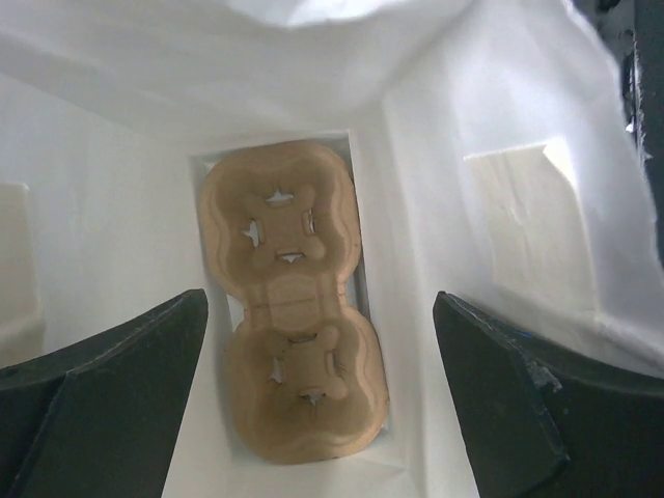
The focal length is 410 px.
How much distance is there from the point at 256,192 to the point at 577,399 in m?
0.256

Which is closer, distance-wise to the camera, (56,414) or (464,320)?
(56,414)

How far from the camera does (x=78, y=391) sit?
7.4cm

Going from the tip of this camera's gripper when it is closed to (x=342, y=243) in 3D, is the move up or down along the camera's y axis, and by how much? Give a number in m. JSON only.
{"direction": "up", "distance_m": 0.025}

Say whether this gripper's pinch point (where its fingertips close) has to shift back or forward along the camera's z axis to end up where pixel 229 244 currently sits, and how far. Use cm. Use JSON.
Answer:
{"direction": "forward", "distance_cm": 14.3}

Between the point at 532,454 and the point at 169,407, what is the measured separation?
0.094 metres

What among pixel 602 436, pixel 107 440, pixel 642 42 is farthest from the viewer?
pixel 642 42

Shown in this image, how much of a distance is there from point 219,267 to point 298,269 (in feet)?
0.187

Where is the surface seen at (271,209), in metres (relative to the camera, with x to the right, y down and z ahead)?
(-0.039, -0.032, 0.303)

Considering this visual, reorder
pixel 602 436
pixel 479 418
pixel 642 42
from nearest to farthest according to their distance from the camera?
pixel 602 436 → pixel 479 418 → pixel 642 42

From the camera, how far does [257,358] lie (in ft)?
0.985

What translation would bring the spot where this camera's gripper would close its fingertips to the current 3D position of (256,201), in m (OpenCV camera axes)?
(-0.048, -0.055, 0.148)

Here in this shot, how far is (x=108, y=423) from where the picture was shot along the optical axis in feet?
0.277

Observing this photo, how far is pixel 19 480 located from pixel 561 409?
92mm

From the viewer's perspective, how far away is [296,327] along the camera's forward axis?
0.288 meters

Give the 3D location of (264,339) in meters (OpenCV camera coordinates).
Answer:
(-0.044, 0.063, 0.297)

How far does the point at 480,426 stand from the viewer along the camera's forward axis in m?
0.109

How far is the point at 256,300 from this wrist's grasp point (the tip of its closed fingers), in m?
0.149

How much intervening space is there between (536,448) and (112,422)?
0.288 ft

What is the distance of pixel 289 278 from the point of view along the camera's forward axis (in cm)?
29.0

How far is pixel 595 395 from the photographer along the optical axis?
0.063 metres

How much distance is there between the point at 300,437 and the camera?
11.25 inches

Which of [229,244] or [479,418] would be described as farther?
[229,244]

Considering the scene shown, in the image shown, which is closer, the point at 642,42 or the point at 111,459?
the point at 111,459

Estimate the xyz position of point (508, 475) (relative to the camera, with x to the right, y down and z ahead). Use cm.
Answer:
(4.2, 5.1, 9.2)

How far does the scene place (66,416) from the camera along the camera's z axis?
71 mm
